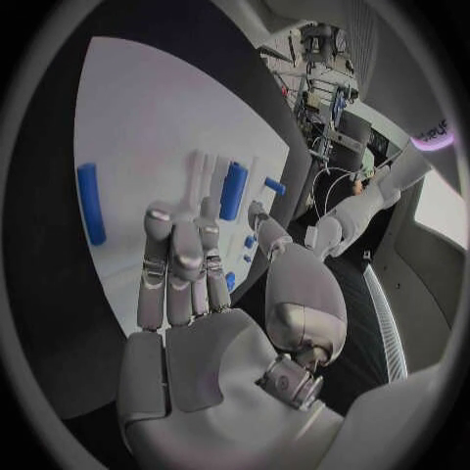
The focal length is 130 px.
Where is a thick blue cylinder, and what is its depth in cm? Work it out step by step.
Pixel: (234, 185)
Edge pixels: (222, 189), (242, 194)
Span in pixels = sqrt((242 - 222)^2 + (194 - 189)^2) = 21 px
Physical span: about 2.6 cm
Depth = focal length * physical span / span in pixels = 130 * 2.6 / 21 = 16.1 cm
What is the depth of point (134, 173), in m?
0.090
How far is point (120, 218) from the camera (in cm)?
9.4
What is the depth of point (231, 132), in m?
0.150
